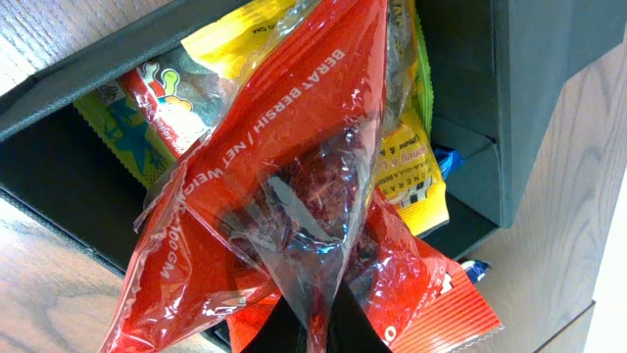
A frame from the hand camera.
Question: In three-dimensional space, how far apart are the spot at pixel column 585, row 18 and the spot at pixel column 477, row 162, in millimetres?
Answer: Looks like 190 millimetres.

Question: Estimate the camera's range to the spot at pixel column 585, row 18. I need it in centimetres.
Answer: It's 26.6 centimetres away.

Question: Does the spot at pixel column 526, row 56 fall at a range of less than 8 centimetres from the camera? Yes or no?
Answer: No

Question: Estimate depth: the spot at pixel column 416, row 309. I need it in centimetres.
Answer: I'd estimate 10.9 centimetres.

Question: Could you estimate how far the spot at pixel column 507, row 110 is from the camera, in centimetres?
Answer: Estimated at 16.1 centimetres.

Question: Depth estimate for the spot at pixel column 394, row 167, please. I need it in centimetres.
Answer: 17.1 centimetres, roughly.

